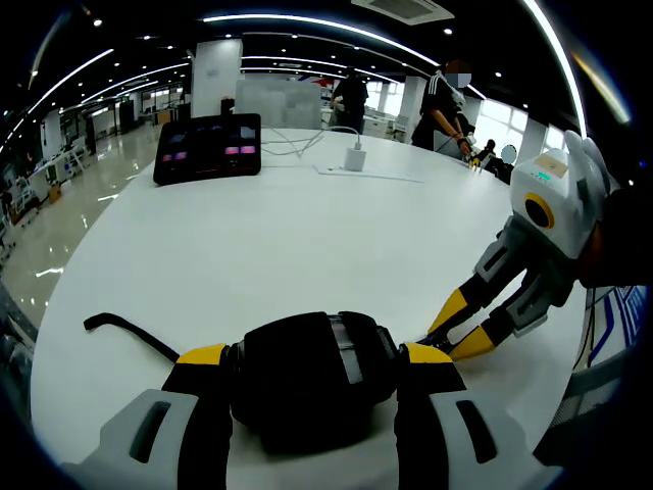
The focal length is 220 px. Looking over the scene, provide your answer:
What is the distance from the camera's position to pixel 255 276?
8.20 inches

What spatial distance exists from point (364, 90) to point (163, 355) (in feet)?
9.726

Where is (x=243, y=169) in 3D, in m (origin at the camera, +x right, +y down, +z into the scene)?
(-0.155, -0.157, 0.391)

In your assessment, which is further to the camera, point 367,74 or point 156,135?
point 367,74

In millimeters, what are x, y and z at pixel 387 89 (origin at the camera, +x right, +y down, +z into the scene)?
(1962, -4738, 4898)

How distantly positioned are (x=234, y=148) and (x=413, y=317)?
0.428 m

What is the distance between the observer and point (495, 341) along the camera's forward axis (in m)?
0.109

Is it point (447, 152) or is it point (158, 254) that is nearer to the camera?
point (158, 254)

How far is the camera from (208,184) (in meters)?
0.355

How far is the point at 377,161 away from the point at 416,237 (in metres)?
0.404

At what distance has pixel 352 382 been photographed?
67mm

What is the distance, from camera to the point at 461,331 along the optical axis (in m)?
0.182

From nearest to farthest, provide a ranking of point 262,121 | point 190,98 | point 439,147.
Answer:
point 262,121 → point 439,147 → point 190,98

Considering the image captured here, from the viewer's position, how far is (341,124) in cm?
241.5

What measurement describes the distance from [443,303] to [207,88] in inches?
191.72

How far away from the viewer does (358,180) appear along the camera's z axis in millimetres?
456

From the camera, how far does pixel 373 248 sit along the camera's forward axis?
270mm

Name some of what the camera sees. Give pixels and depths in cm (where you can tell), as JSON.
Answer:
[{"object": "black tape measure", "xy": [307, 392], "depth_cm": 6.4}, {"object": "thin black strap", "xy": [128, 329]}]
